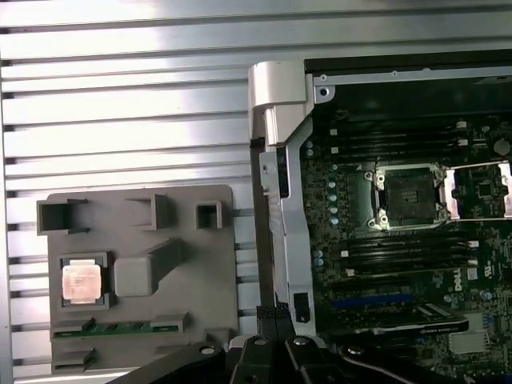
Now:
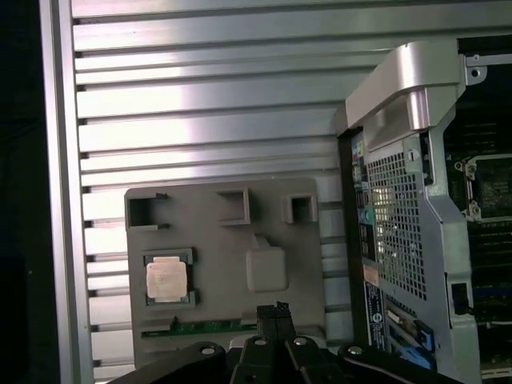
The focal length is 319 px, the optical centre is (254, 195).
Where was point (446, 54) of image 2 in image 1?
[294, 74]
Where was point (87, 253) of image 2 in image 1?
[10, 255]
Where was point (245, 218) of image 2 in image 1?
[152, 224]
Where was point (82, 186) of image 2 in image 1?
[6, 191]
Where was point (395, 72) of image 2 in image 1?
[252, 90]
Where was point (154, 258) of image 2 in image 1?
[71, 261]
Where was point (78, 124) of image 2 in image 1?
[4, 130]
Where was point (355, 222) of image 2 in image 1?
[267, 228]
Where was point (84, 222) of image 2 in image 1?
[8, 226]
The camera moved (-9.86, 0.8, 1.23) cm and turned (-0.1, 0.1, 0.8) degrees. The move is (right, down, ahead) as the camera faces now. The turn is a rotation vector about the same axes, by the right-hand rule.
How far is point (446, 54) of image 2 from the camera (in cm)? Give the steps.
In image 1: (294, 74)
Lens distortion: small
Corrected for the turn = (294, 74) rotated by (0.1, -0.1, -0.8) degrees = (292, 73)
Disparity in x = 292 - 446 = -154 px
Pixels from centre = 292 - 254 = 38 px
Depth = (focal length * move right - pixels from centre * move ahead) / disparity = (319 * (-9.86) - 38 * 1.23) / (-154) = (-3145.34 - 46.74) / (-154) = -3192.08 / (-154) = 20.7 cm
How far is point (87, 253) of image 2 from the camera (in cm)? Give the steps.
In image 1: (10, 255)
Lens distortion: small
Corrected for the turn = (10, 255) rotated by (0.1, -0.1, -0.8) degrees = (10, 258)
Disparity in x = 10 - 87 = -77 px
Pixels from centre = 10 - 254 = -244 px
Depth = (focal length * move right - pixels from centre * move ahead) / disparity = (319 * (-9.86) - (-244) * 1.23) / (-77) = (-3145.34 - (-300.12)) / (-77) = -2845.22 / (-77) = 37.0 cm
